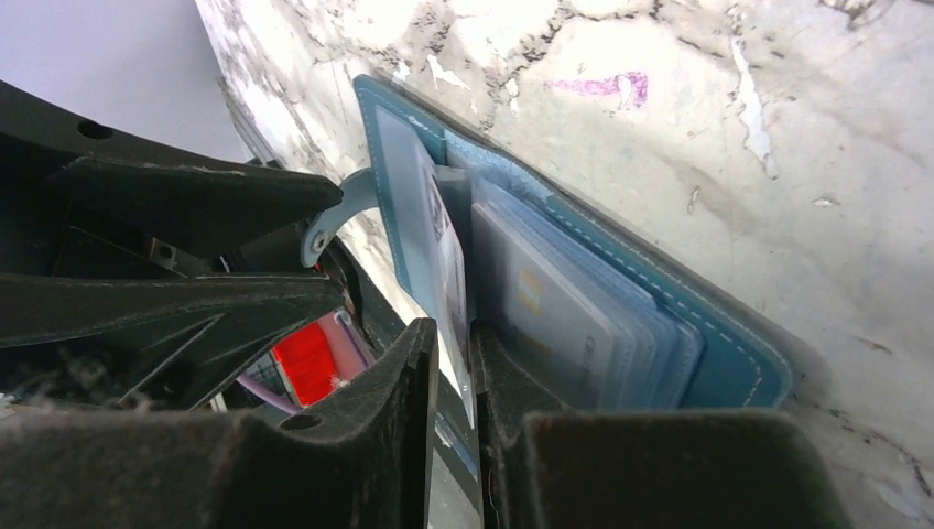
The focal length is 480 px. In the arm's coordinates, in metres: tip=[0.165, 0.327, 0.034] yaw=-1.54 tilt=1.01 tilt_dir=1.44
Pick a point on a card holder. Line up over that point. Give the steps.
Card holder: pixel (744, 371)
Going straight down, the gripper lands at: (507, 301)
Error right in the image ≈ 0.070 m
Error up in the image ≈ 0.045 m (measured in the arm's xy plane; from this camera angle, the point appears below the landing spot)
Image right, in the arm's axes = (cos(yaw), sin(yaw)) = (cos(-1.54), sin(-1.54)) = (0.031, -1.000)
Image up, in the arm's axes = (-sin(yaw), cos(yaw)) = (1.000, 0.031)
Move = error right * image right + error up * image up = 0.070 * (0.031, -1.000) + 0.045 * (1.000, 0.031) = (0.047, -0.069) m
New position = tip + move = (0.165, 0.327) + (0.047, -0.069) = (0.212, 0.258) m
Distance to move = sqrt(0.047^2 + (-0.069)^2) = 0.083 m
Already lined up (within 0.02 m)? 0.083 >= 0.02, so no
